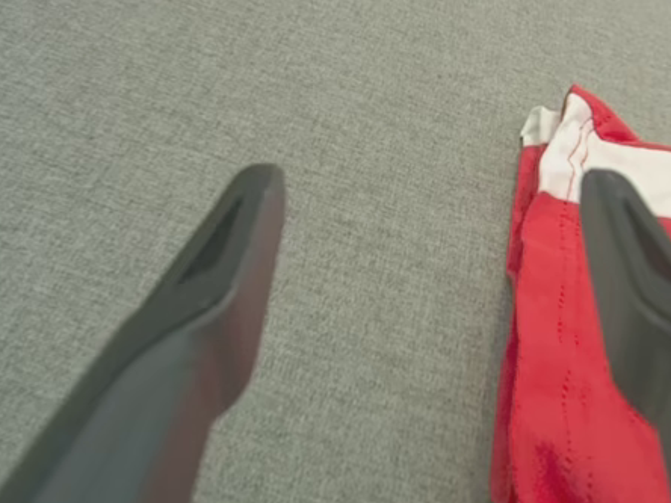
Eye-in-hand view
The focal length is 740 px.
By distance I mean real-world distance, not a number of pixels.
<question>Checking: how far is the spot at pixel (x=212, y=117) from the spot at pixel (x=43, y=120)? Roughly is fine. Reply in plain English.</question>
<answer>A straight line from the spot at pixel (x=212, y=117) to the spot at pixel (x=43, y=120) would be 5 cm long.</answer>
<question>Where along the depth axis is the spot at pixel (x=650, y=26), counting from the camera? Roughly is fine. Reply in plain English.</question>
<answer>The estimated depth of the spot at pixel (x=650, y=26) from the camera is 35 cm.</answer>
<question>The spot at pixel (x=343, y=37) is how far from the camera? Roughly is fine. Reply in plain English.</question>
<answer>Seen from the camera, the spot at pixel (x=343, y=37) lies at a depth of 27 cm.</answer>
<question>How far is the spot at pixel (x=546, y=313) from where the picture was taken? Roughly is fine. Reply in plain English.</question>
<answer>From the viewpoint of this photo, the spot at pixel (x=546, y=313) is 19 cm away.</answer>
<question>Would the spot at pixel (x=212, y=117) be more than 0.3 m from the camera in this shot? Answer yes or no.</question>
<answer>no</answer>
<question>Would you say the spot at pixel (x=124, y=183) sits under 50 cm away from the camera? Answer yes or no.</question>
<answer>yes</answer>
